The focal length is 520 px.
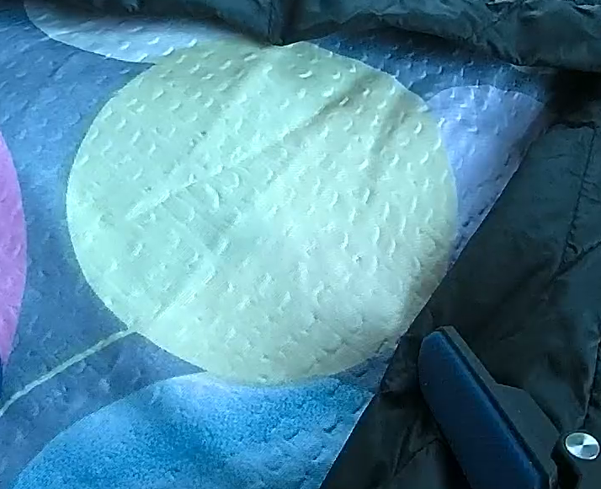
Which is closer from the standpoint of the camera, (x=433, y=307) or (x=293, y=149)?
(x=433, y=307)

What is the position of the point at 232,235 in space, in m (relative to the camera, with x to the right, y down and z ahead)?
(-0.017, -0.002, 0.129)

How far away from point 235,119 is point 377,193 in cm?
4.7

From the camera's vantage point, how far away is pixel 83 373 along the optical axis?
0.105 meters

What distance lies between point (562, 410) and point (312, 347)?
6.0 centimetres

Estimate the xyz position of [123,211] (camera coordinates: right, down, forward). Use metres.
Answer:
(-0.045, -0.008, 0.126)

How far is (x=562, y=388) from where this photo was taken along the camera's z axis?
103mm

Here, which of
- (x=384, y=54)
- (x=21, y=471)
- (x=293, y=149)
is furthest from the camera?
(x=384, y=54)

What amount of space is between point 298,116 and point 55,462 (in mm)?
115

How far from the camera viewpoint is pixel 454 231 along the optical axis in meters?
0.143

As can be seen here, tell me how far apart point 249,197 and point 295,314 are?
1.33 inches

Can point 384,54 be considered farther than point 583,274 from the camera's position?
Yes

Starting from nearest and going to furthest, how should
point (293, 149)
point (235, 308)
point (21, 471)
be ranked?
point (21, 471) < point (235, 308) < point (293, 149)

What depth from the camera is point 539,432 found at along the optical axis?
0.081m

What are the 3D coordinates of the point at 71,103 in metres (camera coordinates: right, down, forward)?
(-0.068, -0.042, 0.140)

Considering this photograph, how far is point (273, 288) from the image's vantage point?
12.5 cm

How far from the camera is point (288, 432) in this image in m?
0.108

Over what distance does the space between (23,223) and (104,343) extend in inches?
1.57

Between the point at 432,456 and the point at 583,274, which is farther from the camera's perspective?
the point at 583,274

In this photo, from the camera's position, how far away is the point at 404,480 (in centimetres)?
9.6

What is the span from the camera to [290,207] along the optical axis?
136 mm

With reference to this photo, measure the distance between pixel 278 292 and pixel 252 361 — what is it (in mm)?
18

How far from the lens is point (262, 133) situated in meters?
0.147
